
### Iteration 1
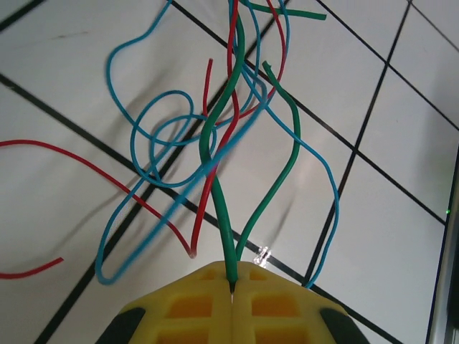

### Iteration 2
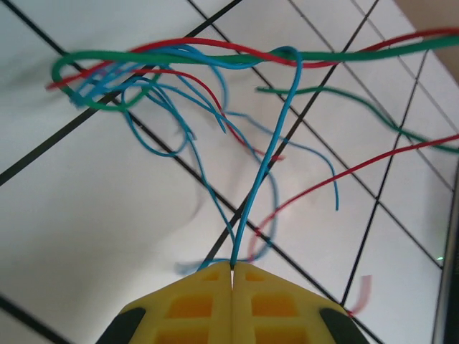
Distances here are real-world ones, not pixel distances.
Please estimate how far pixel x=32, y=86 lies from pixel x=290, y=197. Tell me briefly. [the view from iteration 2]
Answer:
Around 6.4 inches, point to point.
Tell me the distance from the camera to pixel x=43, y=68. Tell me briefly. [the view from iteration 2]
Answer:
5.6 inches or so.
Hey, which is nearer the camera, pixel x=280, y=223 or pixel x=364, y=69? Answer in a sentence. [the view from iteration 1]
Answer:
It's pixel x=280, y=223.
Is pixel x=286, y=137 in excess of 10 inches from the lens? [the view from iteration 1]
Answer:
No
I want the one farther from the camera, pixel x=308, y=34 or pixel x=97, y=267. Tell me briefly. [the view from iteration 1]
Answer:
Probably pixel x=308, y=34.
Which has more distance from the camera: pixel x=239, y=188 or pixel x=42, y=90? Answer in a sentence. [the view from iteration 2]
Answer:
Pixel x=239, y=188 is farther.
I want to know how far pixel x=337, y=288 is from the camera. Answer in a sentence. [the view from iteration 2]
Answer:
That's 7.7 inches.
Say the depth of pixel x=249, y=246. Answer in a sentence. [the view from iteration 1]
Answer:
It's about 6.0 inches away.
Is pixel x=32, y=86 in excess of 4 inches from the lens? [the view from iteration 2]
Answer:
Yes
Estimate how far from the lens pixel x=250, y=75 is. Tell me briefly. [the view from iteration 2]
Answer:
Depth: 8.3 inches.
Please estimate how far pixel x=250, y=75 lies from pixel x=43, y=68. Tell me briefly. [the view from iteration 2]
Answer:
Just about 5.2 inches.
